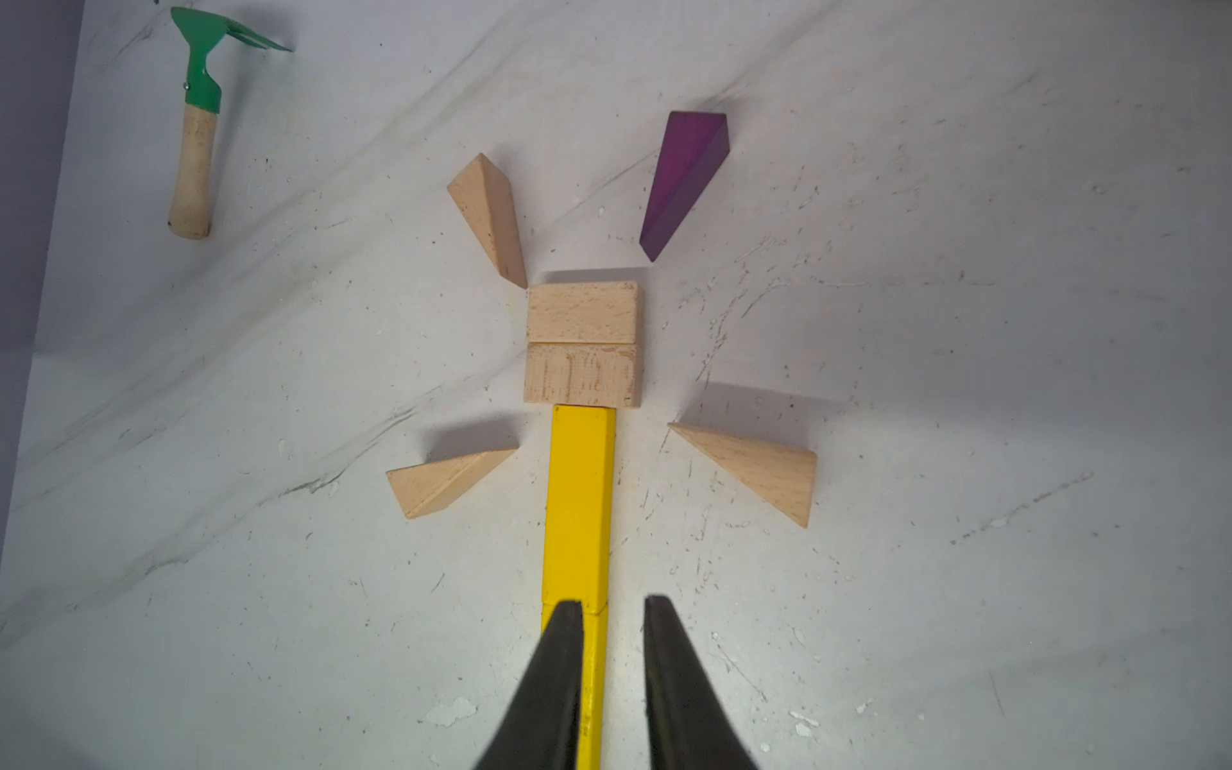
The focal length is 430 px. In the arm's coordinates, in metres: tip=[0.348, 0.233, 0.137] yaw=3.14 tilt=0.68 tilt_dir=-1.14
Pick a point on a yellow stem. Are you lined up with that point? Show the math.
Yellow stem: at (577, 506)
Where the gripper would land if lowered straight down: (691, 526)
Gap right in the picture ≈ -0.055 m
Gap up in the picture ≈ 0.007 m
Picture right, in the arm's axes = (cos(yaw), sin(yaw)) = (cos(3.14), sin(3.14)) = (-1.000, 0.002)
Picture up, in the arm's axes = (-sin(yaw), cos(yaw)) = (-0.002, -1.000)
Move = gap right × picture right + gap up × picture up = -0.055 × (-1.000, 0.002) + 0.007 × (-0.002, -1.000) = (0.055, -0.007) m
Target = tip + move = (0.348, 0.233) + (0.055, -0.007) = (0.403, 0.226) m
Length of the move = √(0.055² + (-0.007)²) = 0.055 m
Lined up (within 0.02 m)? 0.055 ≥ 0.02, so no
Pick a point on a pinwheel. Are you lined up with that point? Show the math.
Pinwheel: at (584, 313)
Where the gripper would land if lowered straight down: (691, 526)
Gap right in the picture ≈ -0.049 m
Gap up in the picture ≈ 0.098 m
Picture right, in the arm's axes = (cos(yaw), sin(yaw)) = (cos(3.14), sin(3.14)) = (-1.000, 0.002)
Picture up, in the arm's axes = (-sin(yaw), cos(yaw)) = (-0.002, -1.000)
Move = gap right × picture right + gap up × picture up = -0.049 × (-1.000, 0.002) + 0.098 × (-0.002, -1.000) = (0.049, -0.098) m
Target = tip + move = (0.348, 0.233) + (0.049, -0.098) = (0.397, 0.135) m
Length of the move = √(0.049² + (-0.098)²) = 0.110 m
Lined up (within 0.02 m)? 0.110 ≥ 0.02, so no
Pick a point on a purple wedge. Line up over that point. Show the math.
Purple wedge: at (684, 181)
Where the gripper would land if lowered straight down: (691, 526)
Gap right in the picture ≈ 0.004 m
Gap up in the picture ≈ 0.153 m
Picture right, in the arm's axes = (cos(yaw), sin(yaw)) = (cos(3.14), sin(3.14)) = (-1.000, 0.002)
Picture up, in the arm's axes = (-sin(yaw), cos(yaw)) = (-0.002, -1.000)
Move = gap right × picture right + gap up × picture up = 0.004 × (-1.000, 0.002) + 0.153 × (-0.002, -1.000) = (-0.004, -0.153) m
Target = tip + move = (0.348, 0.233) + (-0.004, -0.153) = (0.344, 0.080) m
Length of the move = √((-0.004)² + (-0.153)²) = 0.153 m
Lined up before moving (within 0.02 m)? 0.153 ≥ 0.02, so no
